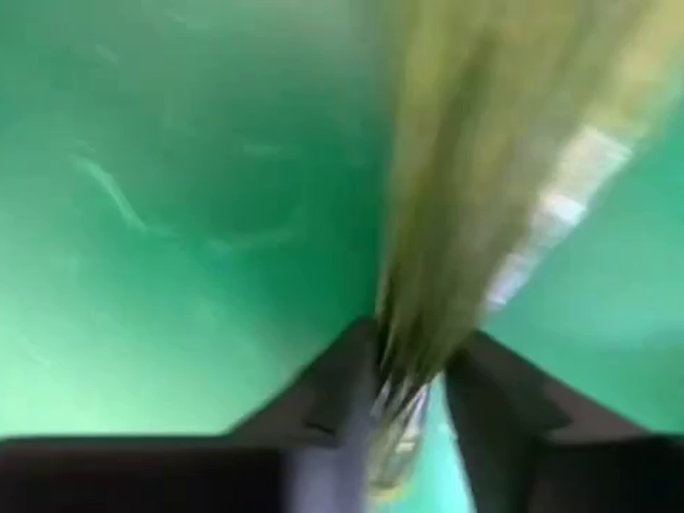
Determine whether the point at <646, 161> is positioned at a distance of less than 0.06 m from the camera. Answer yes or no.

no

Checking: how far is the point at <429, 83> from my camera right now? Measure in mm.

around 86 mm

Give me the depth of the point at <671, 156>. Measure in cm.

around 9.1 cm

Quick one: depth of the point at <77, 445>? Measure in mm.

around 36 mm

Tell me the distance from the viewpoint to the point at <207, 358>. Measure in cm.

around 11.6 cm

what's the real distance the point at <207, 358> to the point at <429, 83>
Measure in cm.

around 8.2 cm

